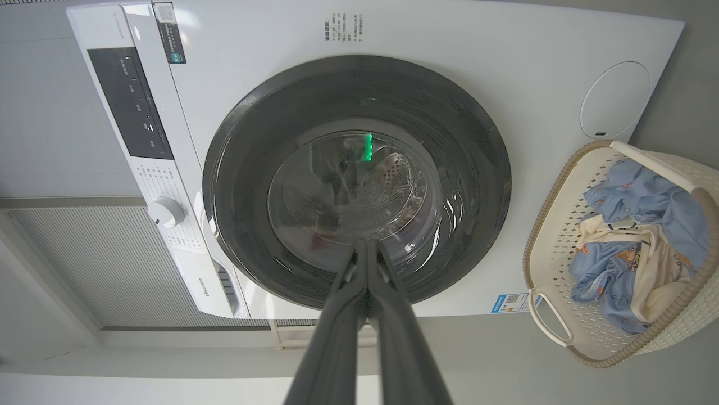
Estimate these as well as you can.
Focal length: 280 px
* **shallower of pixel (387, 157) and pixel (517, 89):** Pixel (517, 89).
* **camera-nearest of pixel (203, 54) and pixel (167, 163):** Pixel (203, 54).
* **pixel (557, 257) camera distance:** 48.8 cm.
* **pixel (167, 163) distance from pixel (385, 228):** 37.3 cm.
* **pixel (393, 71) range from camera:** 30.6 cm.
